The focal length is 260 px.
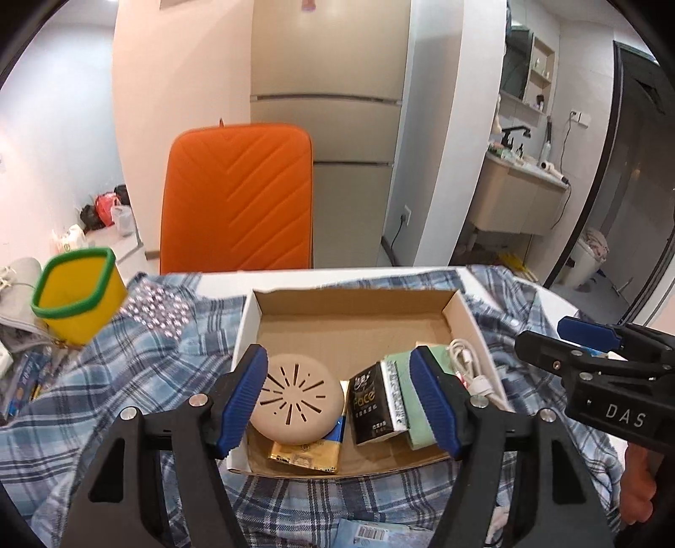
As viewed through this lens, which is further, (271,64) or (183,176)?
(271,64)

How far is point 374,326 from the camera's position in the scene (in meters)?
0.29

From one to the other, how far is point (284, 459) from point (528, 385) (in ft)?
0.92

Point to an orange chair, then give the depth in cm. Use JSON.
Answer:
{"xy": [236, 198], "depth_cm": 47.8}

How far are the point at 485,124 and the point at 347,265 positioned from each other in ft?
3.06

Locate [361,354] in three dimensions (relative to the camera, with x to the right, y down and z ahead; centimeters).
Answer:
(2.7, 7.7, 26.5)

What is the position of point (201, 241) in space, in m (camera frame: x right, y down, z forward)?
(-0.306, -0.091, 0.527)

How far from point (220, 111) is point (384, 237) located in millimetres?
1277

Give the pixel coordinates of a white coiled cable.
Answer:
[468, 367]

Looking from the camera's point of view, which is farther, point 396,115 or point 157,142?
point 157,142

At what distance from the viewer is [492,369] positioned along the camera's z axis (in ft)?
0.69

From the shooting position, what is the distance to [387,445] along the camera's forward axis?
194 mm

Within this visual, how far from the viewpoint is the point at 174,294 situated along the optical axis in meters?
0.29

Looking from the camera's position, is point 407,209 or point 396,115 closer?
point 396,115

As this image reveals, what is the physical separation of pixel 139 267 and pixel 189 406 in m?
1.91

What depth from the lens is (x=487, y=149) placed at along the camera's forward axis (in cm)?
103.0

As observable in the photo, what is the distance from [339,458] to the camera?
17.4 cm

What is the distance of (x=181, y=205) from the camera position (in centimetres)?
48.6

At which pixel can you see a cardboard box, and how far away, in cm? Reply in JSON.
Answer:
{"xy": [355, 304], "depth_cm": 29.0}

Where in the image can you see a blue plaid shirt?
(106,380)

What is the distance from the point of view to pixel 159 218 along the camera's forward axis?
1.34 m

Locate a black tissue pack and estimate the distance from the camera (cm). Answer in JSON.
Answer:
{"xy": [373, 407], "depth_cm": 18.9}

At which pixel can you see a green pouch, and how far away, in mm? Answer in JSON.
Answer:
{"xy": [411, 405], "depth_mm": 195}
